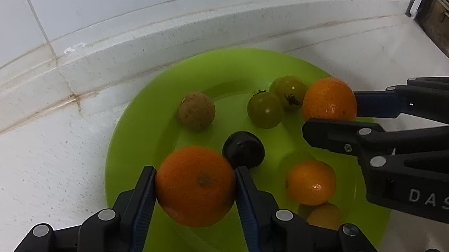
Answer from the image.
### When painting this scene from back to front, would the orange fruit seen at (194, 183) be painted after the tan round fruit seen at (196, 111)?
yes

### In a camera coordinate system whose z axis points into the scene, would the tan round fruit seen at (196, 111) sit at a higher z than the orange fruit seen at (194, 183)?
yes

